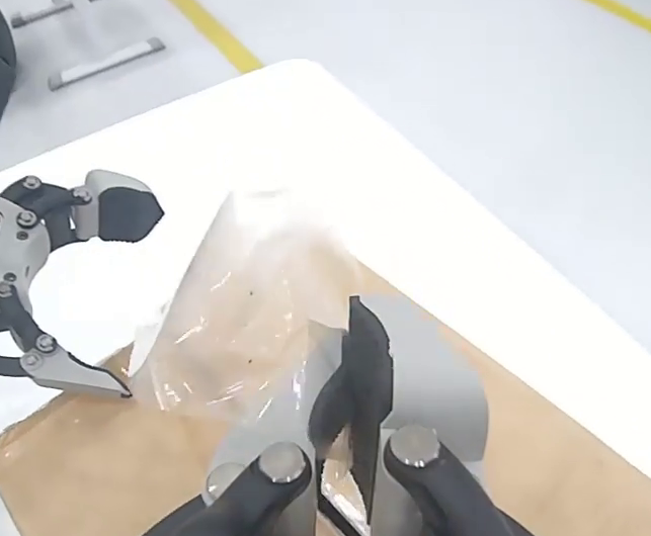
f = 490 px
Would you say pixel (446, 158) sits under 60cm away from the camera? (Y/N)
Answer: N
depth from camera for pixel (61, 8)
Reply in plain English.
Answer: Somewhere near 228cm.
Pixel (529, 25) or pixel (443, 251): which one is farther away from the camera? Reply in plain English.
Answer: It's pixel (529, 25).
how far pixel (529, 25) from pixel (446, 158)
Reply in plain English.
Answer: About 88cm apart.
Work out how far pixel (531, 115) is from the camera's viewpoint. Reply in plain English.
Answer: Estimated at 163cm.
